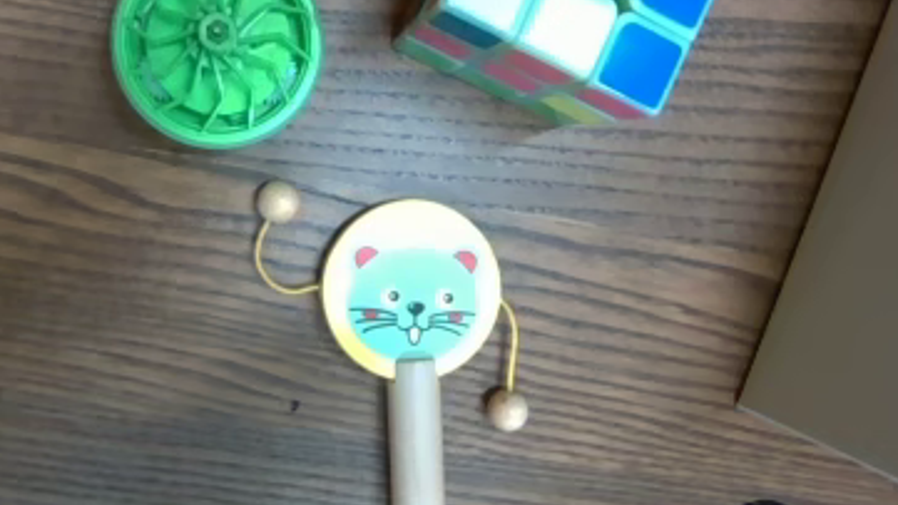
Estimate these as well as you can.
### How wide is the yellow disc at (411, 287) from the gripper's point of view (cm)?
5.0 cm

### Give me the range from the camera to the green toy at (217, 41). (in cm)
19.7 cm

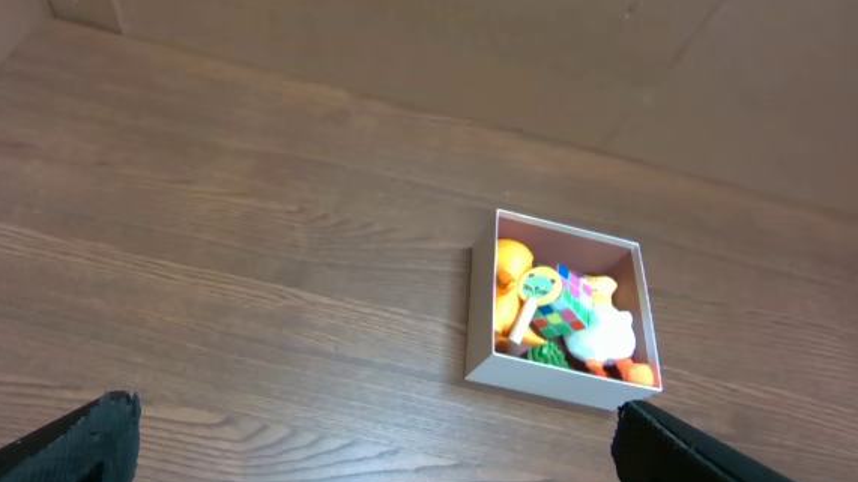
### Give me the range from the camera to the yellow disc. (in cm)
56.8 cm

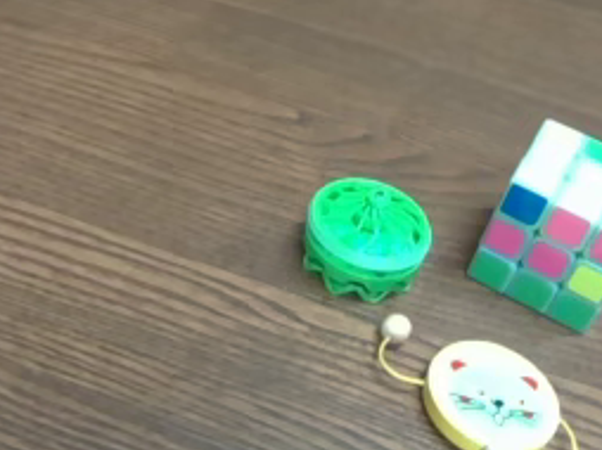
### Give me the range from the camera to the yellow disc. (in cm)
27.9 cm

